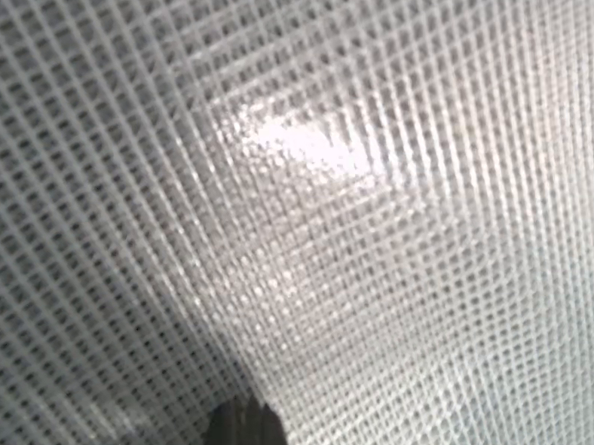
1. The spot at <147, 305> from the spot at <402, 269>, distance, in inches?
1.8in
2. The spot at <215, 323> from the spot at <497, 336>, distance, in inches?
2.5in
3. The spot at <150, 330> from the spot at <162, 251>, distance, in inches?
0.5in
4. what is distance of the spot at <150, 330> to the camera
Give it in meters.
0.083m
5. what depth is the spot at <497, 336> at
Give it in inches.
4.5in
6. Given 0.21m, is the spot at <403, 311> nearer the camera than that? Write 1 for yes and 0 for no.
1
